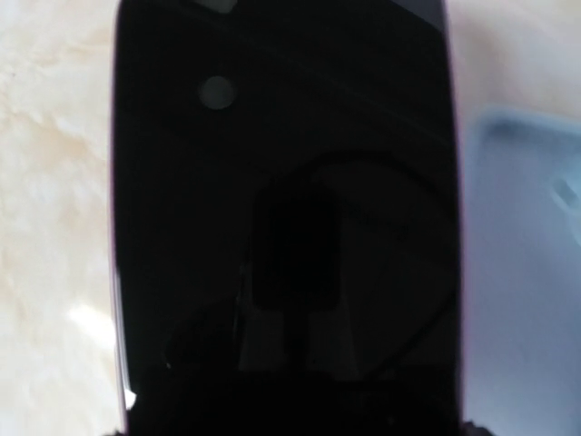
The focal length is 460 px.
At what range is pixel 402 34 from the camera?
3.68 inches

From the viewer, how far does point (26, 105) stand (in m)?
0.197

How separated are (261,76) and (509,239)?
0.113 metres

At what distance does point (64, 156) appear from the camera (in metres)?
0.191

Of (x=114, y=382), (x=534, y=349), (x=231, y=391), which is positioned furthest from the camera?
(x=114, y=382)

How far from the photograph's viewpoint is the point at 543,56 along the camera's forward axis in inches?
6.39

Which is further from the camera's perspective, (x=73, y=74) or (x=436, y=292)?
(x=73, y=74)

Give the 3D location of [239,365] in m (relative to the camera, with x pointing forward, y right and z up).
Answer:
(0.087, -0.009, -0.029)

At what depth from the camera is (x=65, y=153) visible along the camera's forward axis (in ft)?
0.628

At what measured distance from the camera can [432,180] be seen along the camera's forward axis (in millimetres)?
91

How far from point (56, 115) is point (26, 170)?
29mm

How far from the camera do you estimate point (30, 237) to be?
0.629 ft

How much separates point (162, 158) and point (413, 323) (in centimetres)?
6.0

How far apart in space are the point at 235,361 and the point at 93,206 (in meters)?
0.127

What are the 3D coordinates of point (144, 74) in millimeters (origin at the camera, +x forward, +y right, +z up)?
(91, -29, 30)

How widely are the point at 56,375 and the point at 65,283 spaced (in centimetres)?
4.1

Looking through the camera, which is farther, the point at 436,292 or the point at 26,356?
the point at 26,356

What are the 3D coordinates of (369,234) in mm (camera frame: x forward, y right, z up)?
(89, 16, -3)

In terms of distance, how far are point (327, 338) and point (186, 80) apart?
0.059 m

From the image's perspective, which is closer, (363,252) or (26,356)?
(363,252)

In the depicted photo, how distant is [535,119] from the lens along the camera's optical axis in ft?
0.524

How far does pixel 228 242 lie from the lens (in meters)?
0.089

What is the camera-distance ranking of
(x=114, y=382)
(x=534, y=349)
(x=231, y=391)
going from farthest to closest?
(x=114, y=382) → (x=534, y=349) → (x=231, y=391)
